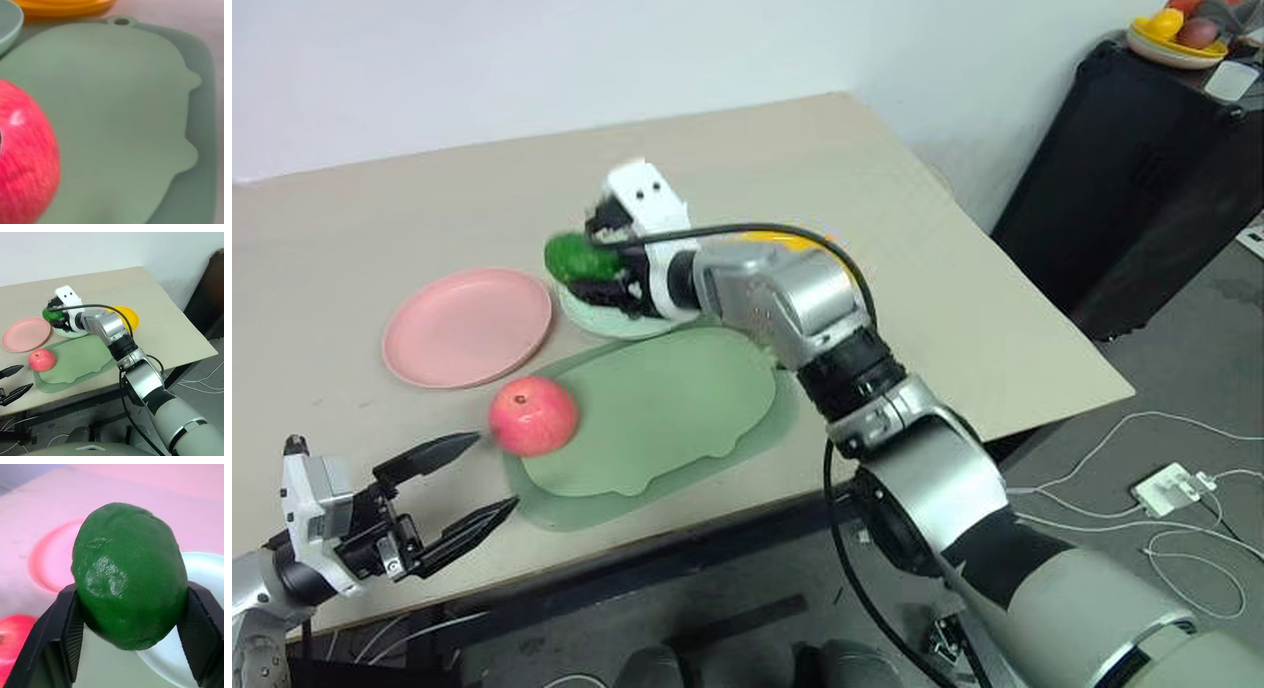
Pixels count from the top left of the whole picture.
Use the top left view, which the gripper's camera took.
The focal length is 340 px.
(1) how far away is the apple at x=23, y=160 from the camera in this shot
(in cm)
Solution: 14.0 centimetres
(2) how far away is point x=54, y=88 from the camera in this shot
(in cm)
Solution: 27.7 centimetres
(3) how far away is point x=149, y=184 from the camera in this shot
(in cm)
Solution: 20.4 centimetres
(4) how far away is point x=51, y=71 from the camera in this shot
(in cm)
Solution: 29.7 centimetres
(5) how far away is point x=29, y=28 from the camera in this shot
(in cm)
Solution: 37.0 centimetres
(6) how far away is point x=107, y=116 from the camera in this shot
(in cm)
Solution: 25.2 centimetres
